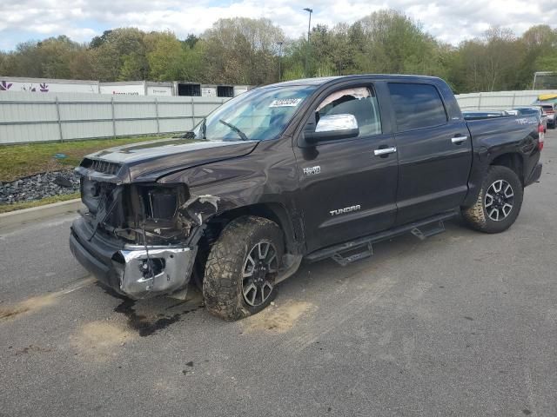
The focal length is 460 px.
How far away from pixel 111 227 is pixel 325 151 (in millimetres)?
1833

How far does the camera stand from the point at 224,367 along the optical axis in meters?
3.02

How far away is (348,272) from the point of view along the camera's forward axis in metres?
4.63

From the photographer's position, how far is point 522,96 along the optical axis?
3391 centimetres

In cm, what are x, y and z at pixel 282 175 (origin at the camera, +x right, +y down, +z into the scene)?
(3, -26, 364)

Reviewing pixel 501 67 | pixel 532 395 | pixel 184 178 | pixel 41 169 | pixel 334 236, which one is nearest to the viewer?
pixel 532 395

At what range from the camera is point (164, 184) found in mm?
3170

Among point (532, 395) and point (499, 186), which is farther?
point (499, 186)

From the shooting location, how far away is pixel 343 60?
6088cm

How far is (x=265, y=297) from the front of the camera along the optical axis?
3768 millimetres

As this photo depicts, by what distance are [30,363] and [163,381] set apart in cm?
98

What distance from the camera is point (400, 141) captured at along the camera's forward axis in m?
4.45

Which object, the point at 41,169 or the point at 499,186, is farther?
the point at 41,169

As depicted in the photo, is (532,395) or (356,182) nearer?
(532,395)

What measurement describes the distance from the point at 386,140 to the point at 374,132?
0.46ft

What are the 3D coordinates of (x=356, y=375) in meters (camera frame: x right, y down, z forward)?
(0.49, 1.05, 2.88)

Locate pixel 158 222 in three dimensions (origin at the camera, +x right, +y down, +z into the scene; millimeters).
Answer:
(-851, 102, 3273)

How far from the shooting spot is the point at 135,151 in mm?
3637

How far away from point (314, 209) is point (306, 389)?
61.3 inches

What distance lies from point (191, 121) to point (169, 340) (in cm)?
2172

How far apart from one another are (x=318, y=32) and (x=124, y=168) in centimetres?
6532

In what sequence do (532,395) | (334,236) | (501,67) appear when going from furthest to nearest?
(501,67)
(334,236)
(532,395)

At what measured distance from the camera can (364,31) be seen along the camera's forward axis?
64.9m
